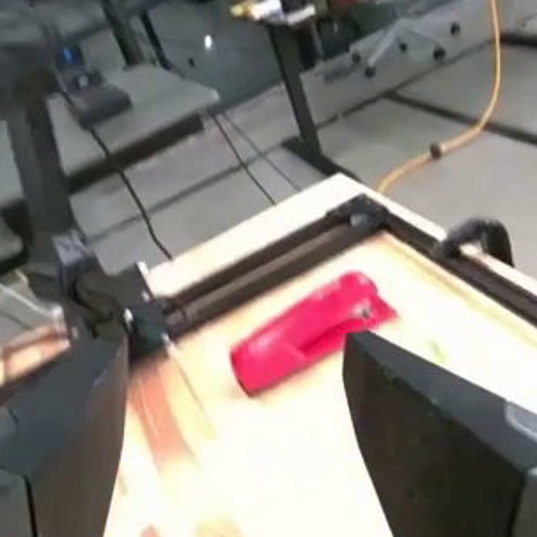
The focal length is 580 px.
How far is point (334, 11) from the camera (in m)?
2.181
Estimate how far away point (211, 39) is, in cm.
355.4
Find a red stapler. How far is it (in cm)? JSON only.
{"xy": [344, 309], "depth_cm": 58.0}
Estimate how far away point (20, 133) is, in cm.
59.1
